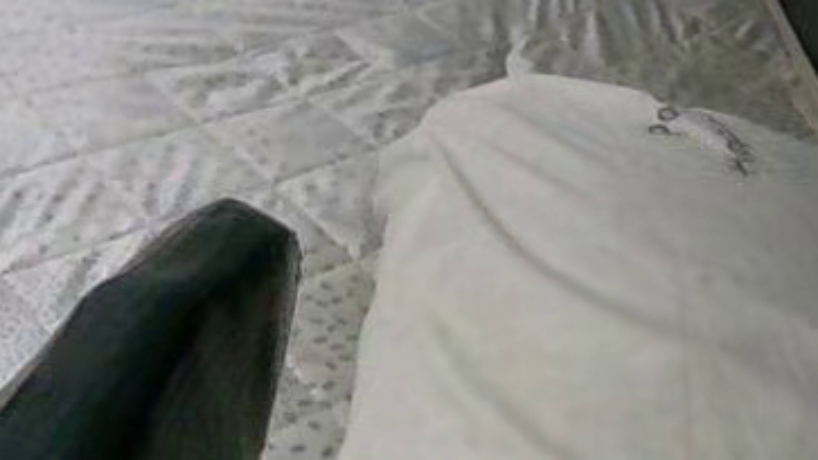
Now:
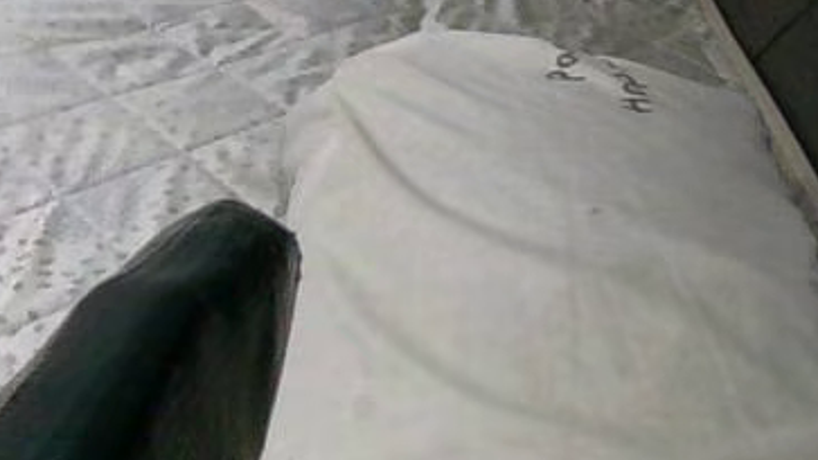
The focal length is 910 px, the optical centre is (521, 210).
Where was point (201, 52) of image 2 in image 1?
[290, 82]
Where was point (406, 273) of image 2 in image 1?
[511, 338]
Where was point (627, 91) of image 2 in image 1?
[732, 150]
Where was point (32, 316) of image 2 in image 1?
hidden
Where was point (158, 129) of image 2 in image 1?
[248, 159]
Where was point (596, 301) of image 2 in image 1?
[709, 380]
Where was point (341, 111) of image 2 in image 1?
[440, 157]
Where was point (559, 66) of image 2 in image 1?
[661, 120]
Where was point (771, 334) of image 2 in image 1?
out of view
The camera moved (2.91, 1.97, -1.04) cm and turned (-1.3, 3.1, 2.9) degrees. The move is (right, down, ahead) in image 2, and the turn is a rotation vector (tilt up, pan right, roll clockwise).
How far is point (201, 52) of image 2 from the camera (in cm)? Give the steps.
In image 1: (290, 82)
Lens distortion: small
With the camera's turn undone = (290, 82) rotated by (1.3, -3.1, -2.9) degrees = (229, 72)
Shift in x = 229 - 201 = 28 px
Pixels from centre = 229 - 521 = -292 px
Depth = (focal length * move right - pixels from centre * move ahead) / shift = (910 * 2.91 - (-292) * (-1.04)) / 28 = (2648.1 - 303.68) / 28 = 2344.42 / 28 = 83.7 cm
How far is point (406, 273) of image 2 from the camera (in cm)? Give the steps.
In image 1: (511, 338)
Lens distortion: small
With the camera's turn undone = (511, 338) rotated by (1.3, -3.1, -2.9) degrees = (468, 319)
Shift in x = 468 - 406 = 62 px
Pixels from centre = 468 - 521 = -53 px
Depth = (focal length * move right - pixels from centre * move ahead) / shift = (910 * 2.91 - (-53) * (-1.04)) / 62 = (2648.1 - 55.12) / 62 = 2592.98 / 62 = 41.8 cm
